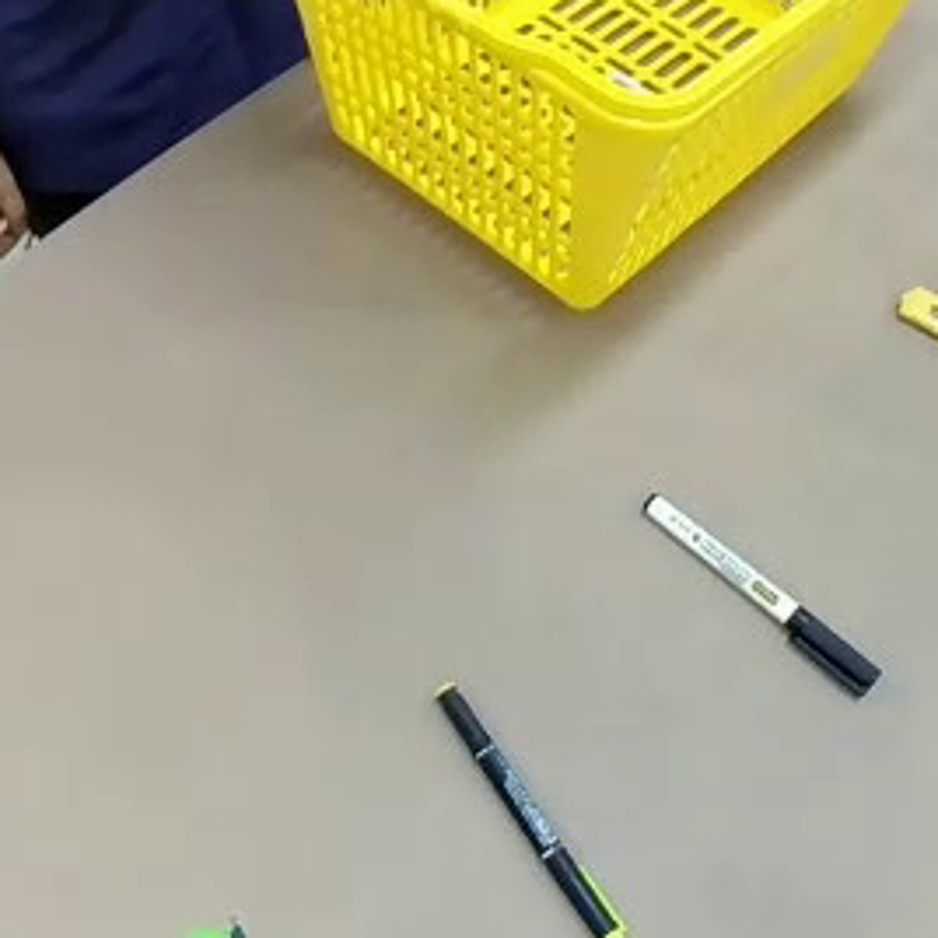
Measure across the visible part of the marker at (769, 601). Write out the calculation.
Real size ≈ 13.7 cm
Endpoints: (647, 499), (870, 685)
Size in pixels = √((870 − 647)² + (685 − 499)²) = 290 px
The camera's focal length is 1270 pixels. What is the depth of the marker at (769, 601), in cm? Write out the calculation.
Distance = focal length × real size ÷ size in pixels = 1270 × 13.7 ÷ 290 = 60.0 cm
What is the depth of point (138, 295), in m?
0.634
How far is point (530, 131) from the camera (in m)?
0.528
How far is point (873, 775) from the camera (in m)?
0.556
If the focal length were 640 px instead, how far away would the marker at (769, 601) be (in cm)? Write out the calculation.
Distance = focal length × real size ÷ size in pixels = 640 × 13.7 ÷ 290 = 30.2 cm
